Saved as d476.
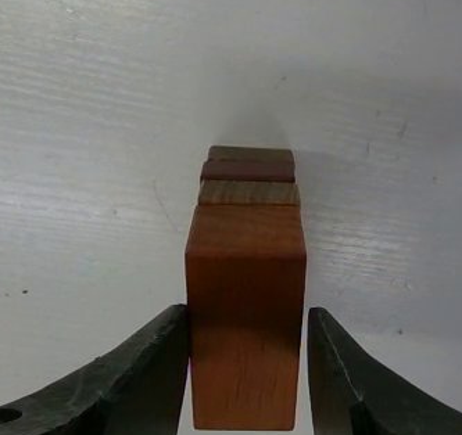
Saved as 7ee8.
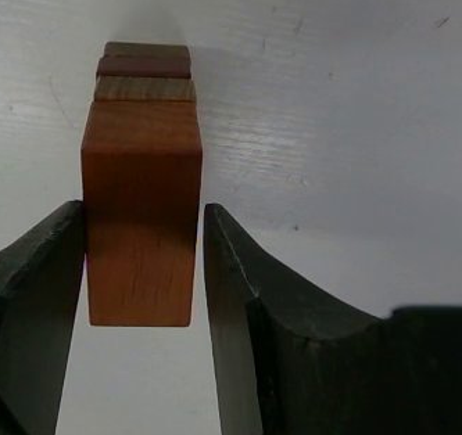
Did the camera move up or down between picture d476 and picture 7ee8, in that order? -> down
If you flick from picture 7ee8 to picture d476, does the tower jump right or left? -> right
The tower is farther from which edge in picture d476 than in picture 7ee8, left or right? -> left
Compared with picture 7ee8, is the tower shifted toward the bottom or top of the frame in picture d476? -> bottom
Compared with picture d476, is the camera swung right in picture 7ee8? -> yes
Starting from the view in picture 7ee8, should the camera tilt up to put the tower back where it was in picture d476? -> yes
